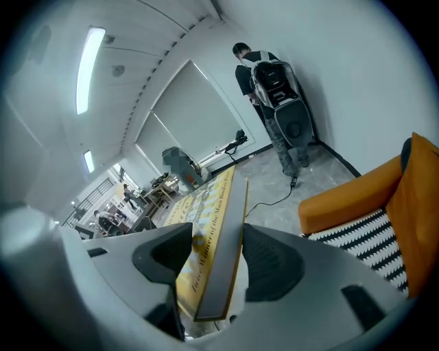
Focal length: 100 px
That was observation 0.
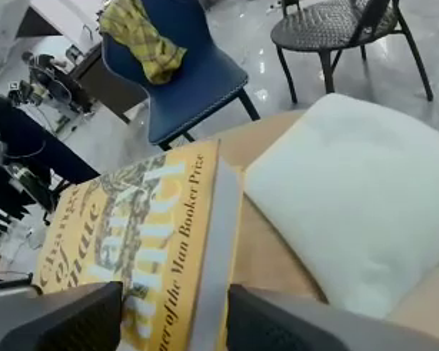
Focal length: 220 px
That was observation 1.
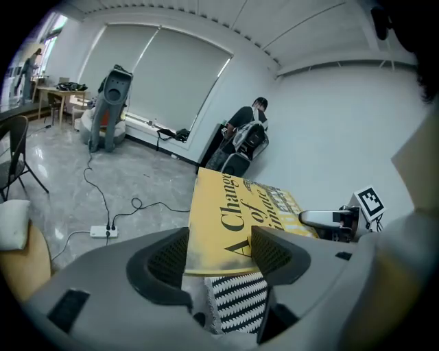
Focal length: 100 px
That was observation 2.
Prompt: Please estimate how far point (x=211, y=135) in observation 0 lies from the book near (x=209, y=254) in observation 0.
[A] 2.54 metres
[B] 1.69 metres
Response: A

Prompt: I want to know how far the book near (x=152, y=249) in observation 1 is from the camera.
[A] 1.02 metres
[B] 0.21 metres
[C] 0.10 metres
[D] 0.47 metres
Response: C

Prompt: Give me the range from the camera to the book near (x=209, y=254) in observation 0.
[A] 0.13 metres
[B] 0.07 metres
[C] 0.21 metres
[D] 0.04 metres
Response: B

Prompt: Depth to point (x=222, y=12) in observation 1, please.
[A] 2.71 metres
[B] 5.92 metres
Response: A

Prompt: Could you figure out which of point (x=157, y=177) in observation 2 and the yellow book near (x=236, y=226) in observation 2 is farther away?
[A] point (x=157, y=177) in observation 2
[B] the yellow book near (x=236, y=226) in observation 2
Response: A

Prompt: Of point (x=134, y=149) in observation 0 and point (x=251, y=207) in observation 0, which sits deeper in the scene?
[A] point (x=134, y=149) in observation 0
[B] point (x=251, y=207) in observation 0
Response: A

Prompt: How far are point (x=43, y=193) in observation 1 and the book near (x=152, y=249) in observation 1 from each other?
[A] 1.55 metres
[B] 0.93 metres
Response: A

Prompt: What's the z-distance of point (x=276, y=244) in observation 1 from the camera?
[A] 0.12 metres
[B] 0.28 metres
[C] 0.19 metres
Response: B

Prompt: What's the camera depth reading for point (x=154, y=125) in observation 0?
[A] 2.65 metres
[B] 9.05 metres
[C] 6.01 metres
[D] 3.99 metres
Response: A

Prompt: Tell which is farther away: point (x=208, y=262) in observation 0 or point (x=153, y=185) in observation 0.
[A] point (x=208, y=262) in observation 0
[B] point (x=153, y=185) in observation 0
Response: B

